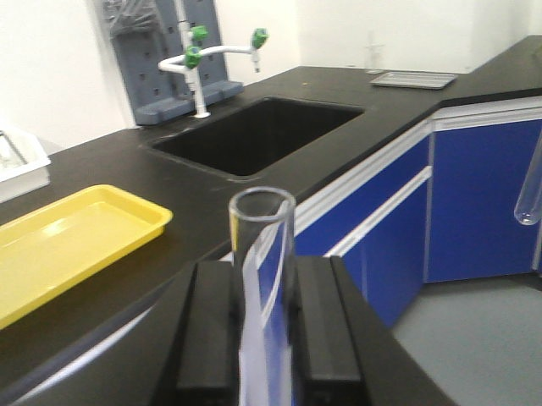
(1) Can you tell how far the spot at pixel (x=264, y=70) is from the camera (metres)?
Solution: The depth is 1.709 metres.
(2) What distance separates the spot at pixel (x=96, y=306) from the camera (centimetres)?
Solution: Roughly 58.4 centimetres from the viewpoint.
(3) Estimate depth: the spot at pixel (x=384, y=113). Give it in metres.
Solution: I'd say 1.158 metres.
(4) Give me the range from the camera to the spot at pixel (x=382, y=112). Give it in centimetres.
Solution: It's about 116.7 centimetres away.
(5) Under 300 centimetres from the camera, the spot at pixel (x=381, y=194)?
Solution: Yes
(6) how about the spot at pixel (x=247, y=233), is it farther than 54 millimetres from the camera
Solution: Yes
